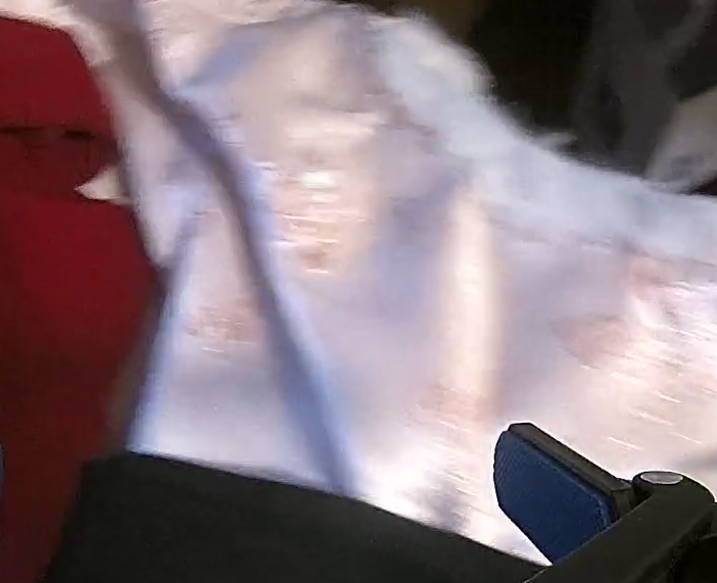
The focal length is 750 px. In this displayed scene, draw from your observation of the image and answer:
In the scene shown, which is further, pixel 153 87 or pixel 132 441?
pixel 153 87

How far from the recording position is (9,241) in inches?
10.03

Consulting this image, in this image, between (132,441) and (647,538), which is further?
(132,441)

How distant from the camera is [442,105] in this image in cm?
29.8

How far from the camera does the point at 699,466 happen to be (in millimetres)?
216

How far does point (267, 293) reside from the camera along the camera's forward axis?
26.9 cm

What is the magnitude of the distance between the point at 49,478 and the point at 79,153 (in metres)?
0.131

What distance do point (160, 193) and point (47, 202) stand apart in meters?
0.045

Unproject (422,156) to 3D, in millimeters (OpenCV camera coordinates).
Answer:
(24, -49, 283)

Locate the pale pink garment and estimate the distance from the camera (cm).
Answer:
(387,252), 26.3 cm

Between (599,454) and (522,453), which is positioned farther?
(599,454)

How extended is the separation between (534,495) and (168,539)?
0.143m

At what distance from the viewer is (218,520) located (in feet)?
0.728

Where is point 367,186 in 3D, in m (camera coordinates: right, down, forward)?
(0.003, -0.037, 0.277)

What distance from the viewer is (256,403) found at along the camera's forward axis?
0.250m

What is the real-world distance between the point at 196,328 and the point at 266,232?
0.042m

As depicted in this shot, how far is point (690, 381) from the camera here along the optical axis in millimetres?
229

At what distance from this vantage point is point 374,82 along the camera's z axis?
30.3cm
